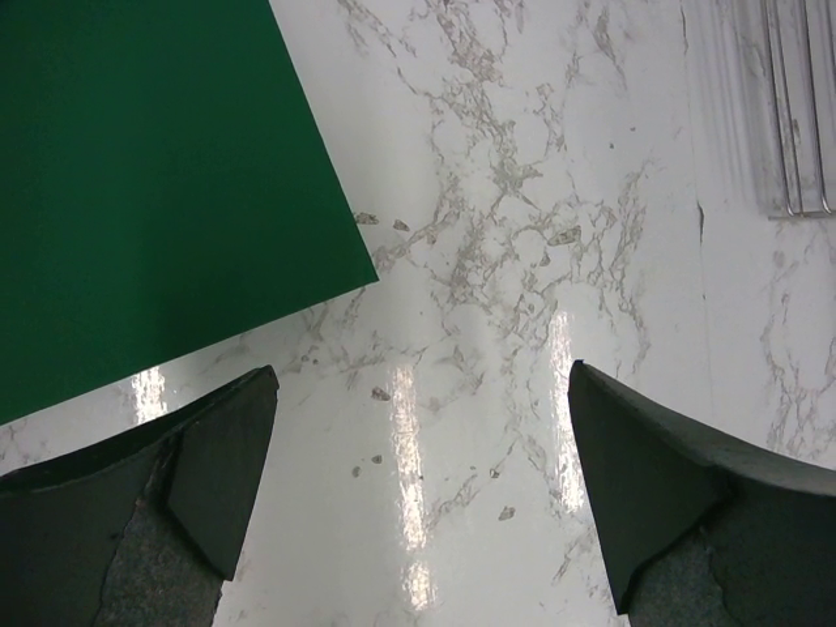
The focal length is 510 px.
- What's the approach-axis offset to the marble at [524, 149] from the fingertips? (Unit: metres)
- 0.189 metres
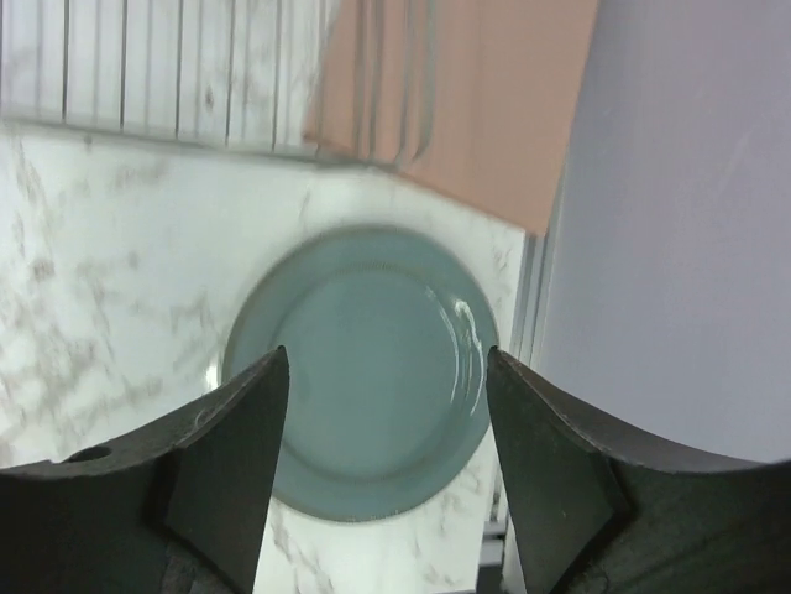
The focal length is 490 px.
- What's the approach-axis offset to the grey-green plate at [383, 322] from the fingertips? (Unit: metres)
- 0.146 metres
